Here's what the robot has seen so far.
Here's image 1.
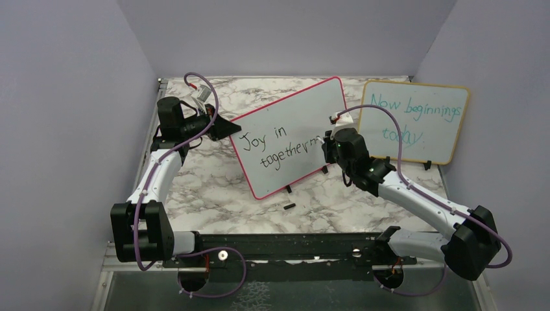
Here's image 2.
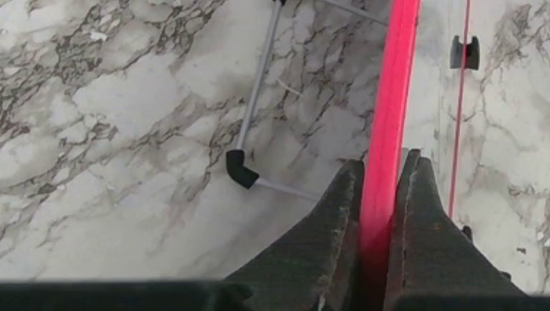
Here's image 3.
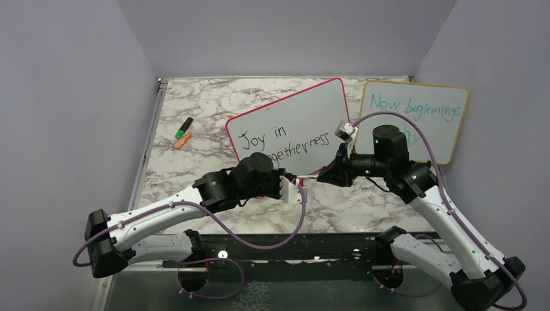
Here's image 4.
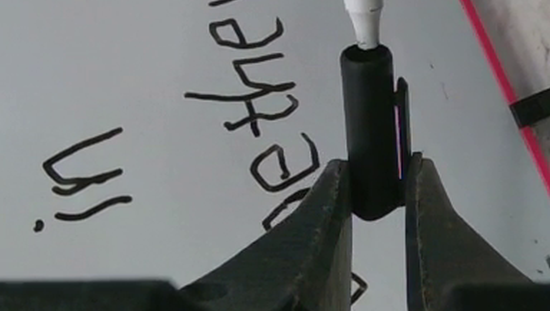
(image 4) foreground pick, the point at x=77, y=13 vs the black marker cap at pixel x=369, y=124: the black marker cap at pixel x=369, y=124
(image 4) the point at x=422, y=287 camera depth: 0.079 m
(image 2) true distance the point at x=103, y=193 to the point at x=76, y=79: 0.065 m
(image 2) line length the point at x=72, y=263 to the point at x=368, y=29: 0.252 m
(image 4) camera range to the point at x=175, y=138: 0.283 m
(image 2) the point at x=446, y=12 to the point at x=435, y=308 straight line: 0.491 m
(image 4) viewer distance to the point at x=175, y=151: 0.281 m
